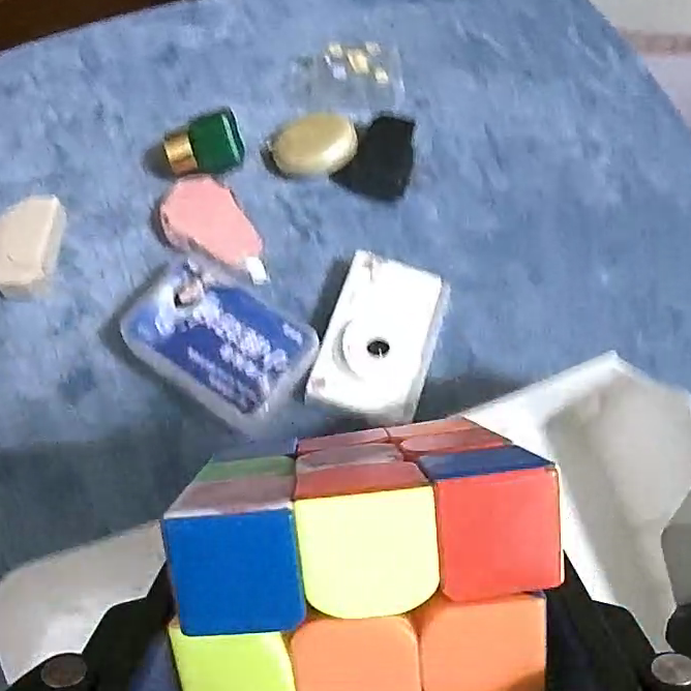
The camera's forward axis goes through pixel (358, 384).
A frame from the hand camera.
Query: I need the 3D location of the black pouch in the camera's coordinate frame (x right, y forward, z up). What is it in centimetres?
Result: (1.1, 37.1, 13.6)
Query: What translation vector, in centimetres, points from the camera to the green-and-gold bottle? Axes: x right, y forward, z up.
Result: (-9.3, 34.4, 13.8)
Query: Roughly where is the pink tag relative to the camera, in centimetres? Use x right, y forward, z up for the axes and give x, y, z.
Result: (-9.2, 34.7, 9.2)
